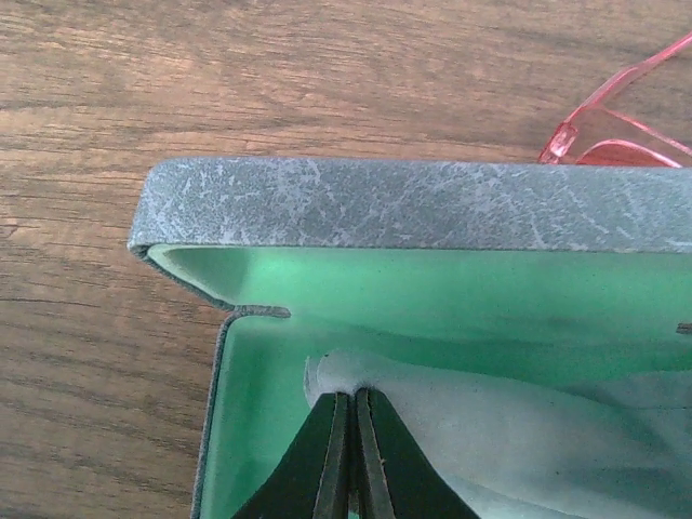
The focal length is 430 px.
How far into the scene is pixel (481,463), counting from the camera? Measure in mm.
112
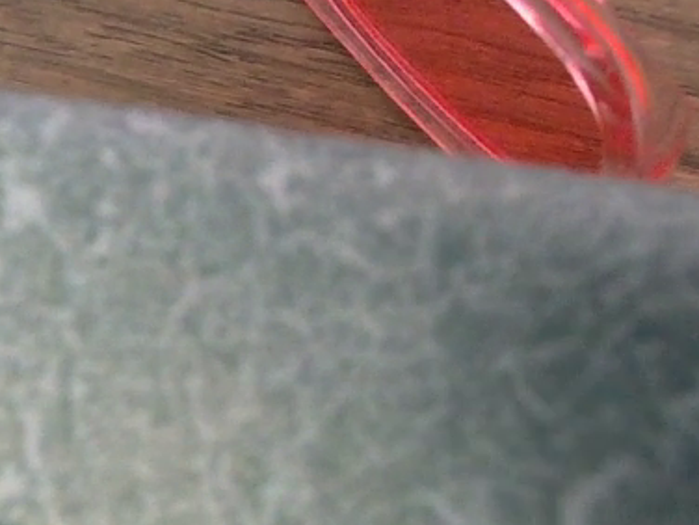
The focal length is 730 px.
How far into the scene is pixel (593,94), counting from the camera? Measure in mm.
70
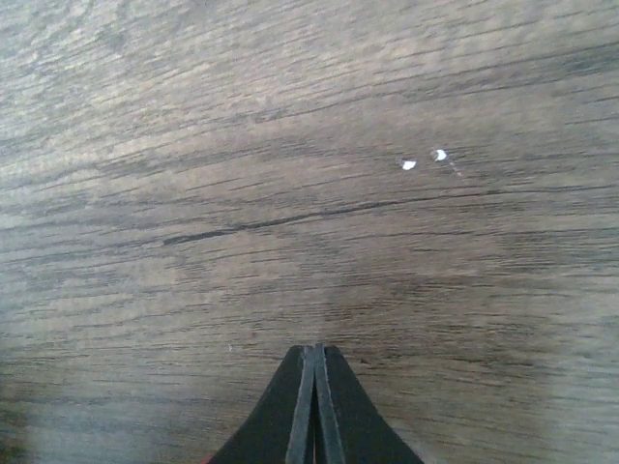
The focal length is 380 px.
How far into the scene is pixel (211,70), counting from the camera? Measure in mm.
121
